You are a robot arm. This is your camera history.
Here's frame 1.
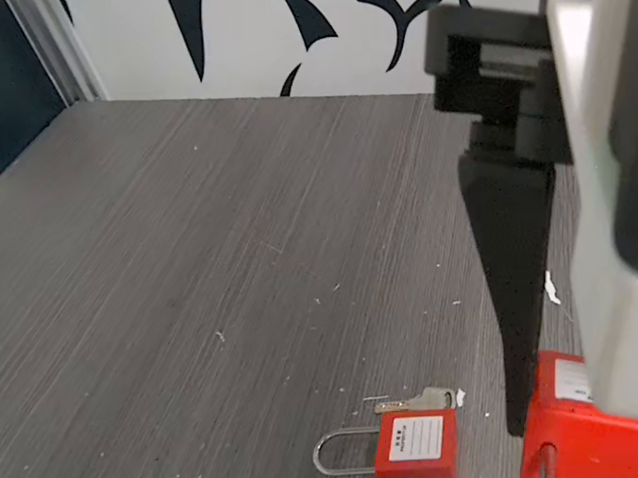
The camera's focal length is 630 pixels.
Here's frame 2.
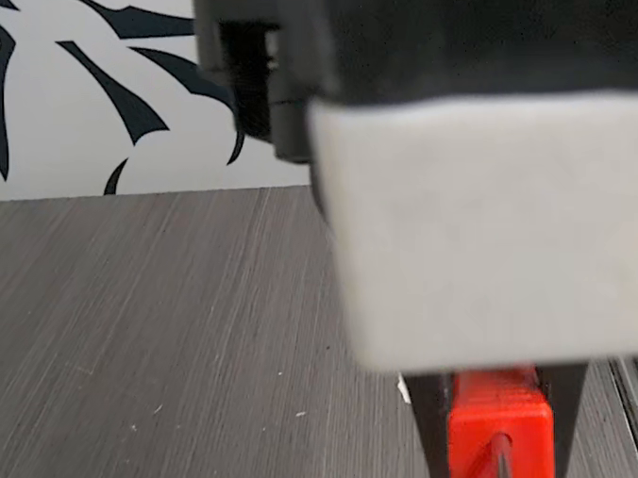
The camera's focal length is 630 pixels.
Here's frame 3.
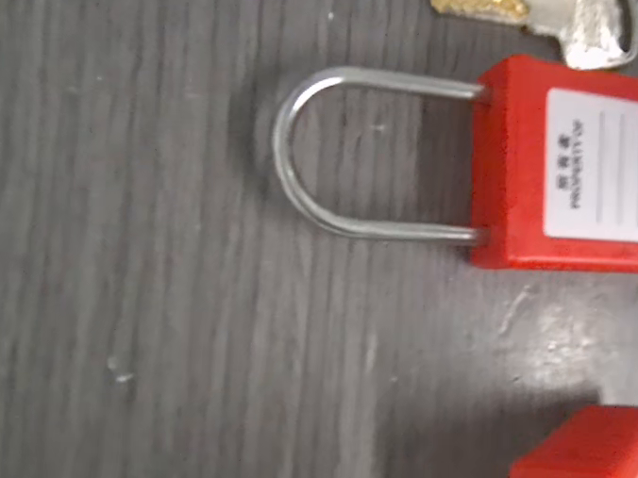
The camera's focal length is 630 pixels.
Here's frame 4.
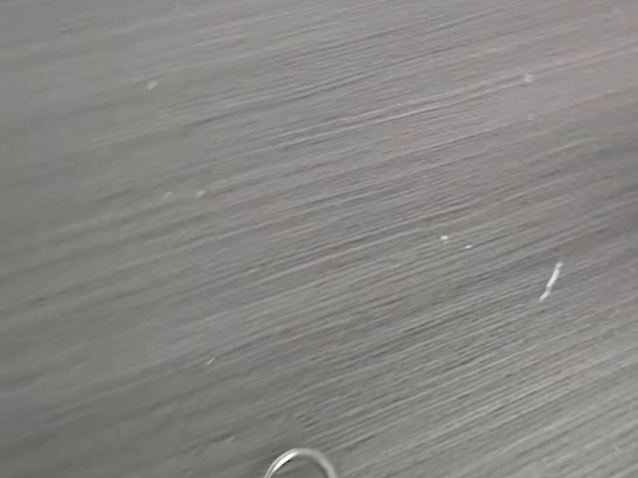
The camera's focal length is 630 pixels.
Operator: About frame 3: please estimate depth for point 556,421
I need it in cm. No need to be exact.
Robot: 14 cm
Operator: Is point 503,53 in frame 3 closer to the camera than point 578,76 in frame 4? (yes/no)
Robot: yes
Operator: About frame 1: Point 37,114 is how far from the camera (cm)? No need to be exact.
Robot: 86 cm
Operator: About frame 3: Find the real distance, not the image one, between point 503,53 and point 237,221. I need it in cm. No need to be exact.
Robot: 7 cm
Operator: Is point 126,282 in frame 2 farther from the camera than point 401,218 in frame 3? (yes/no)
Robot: yes
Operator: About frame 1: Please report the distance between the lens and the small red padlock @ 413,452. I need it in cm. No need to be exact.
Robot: 36 cm
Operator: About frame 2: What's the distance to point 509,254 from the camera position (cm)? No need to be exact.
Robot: 4 cm
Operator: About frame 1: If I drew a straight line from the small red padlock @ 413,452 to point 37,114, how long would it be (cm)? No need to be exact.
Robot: 66 cm
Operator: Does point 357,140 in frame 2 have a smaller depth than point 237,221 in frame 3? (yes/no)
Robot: yes
